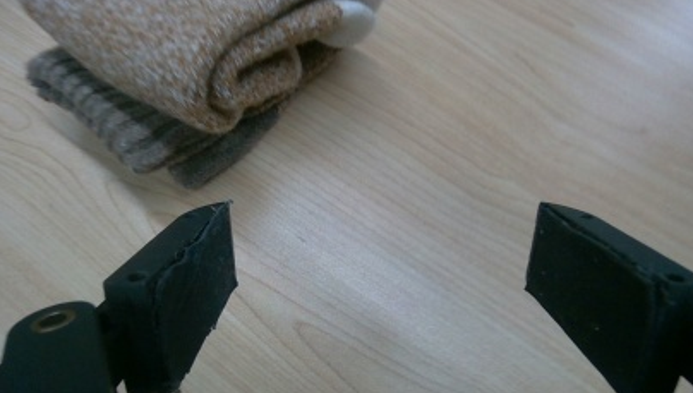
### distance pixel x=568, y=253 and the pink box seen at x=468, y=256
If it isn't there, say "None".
None

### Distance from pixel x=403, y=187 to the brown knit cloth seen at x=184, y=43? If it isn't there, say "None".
~12.5cm

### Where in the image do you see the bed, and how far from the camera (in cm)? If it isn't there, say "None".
None

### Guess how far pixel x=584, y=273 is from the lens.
Around 7.7cm.

